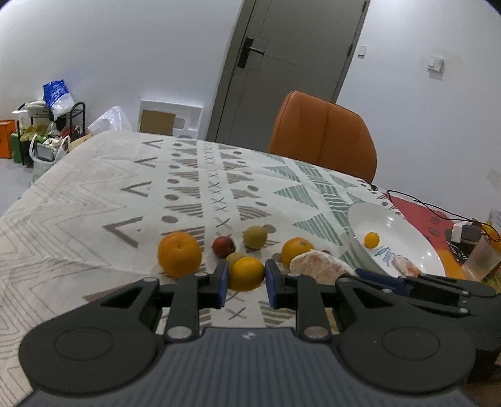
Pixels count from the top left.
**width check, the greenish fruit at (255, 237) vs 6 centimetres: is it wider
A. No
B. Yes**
A

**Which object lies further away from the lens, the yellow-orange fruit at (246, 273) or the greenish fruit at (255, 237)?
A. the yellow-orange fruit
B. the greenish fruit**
B

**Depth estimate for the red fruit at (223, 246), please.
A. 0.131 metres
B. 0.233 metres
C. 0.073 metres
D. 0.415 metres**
B

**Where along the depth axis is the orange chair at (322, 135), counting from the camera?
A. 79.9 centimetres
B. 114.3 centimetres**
A

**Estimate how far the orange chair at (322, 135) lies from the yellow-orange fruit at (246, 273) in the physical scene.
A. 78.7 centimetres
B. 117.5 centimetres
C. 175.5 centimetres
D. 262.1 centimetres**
A

